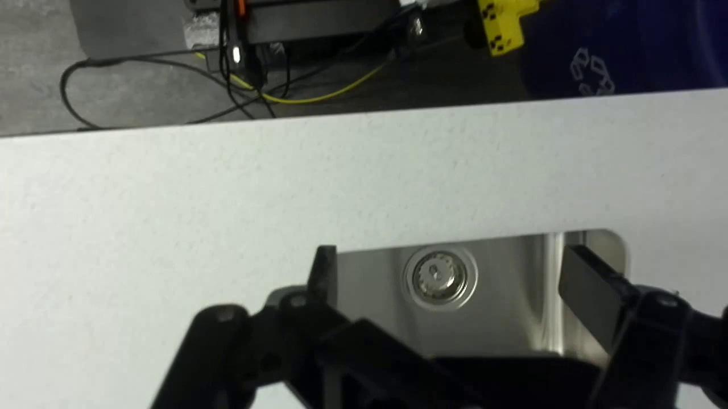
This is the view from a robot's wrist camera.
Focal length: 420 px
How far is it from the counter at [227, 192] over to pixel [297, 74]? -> 91.0 centimetres
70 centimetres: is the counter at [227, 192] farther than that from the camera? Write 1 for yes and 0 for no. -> 0
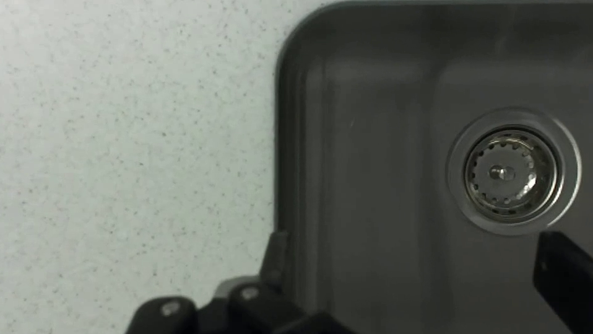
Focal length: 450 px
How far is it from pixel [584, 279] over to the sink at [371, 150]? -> 29.2 centimetres
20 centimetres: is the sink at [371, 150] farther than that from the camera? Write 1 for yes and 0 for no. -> 1
